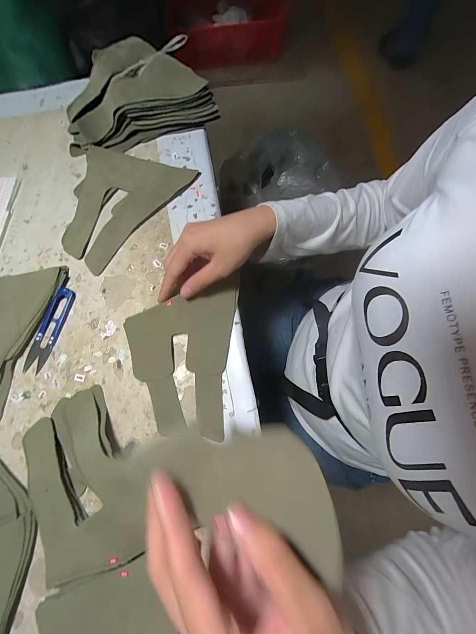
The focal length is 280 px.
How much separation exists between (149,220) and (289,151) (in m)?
0.471

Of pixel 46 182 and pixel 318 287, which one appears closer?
pixel 46 182

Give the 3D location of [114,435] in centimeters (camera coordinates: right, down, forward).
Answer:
(-13.3, 12.7, 29.0)

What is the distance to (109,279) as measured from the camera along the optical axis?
13.41 inches

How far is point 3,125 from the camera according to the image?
0.410 m

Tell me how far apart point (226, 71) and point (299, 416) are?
2.146 m

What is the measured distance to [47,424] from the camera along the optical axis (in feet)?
0.942

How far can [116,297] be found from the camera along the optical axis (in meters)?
0.335

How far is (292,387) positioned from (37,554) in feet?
1.110

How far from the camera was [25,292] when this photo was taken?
32.0 cm

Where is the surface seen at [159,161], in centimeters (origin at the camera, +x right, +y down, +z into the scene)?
(-10.8, -21.2, 38.5)

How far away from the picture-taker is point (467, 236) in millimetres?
174

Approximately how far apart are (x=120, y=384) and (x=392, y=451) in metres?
0.265

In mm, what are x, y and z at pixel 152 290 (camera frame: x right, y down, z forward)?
(-105, -32, 337)

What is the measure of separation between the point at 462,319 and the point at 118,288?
328mm

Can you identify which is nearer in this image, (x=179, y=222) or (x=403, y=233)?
(x=403, y=233)

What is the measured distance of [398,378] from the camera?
0.663 feet

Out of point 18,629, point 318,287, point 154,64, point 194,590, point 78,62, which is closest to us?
point 194,590

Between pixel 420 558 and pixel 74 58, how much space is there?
228.8cm

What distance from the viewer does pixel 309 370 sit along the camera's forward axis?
38.6cm

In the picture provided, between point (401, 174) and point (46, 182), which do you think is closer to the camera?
point (401, 174)

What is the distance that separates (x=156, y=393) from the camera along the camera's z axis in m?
0.300

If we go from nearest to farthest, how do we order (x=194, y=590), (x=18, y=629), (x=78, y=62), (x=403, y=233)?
(x=194, y=590) < (x=403, y=233) < (x=18, y=629) < (x=78, y=62)
